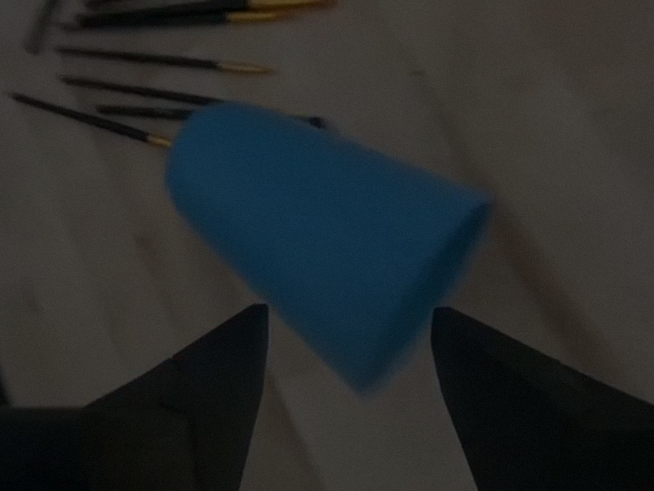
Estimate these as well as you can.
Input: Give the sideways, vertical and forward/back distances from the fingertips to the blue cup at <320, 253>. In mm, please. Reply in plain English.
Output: Roughly 9 mm to the left, 7 mm up and 29 mm forward.
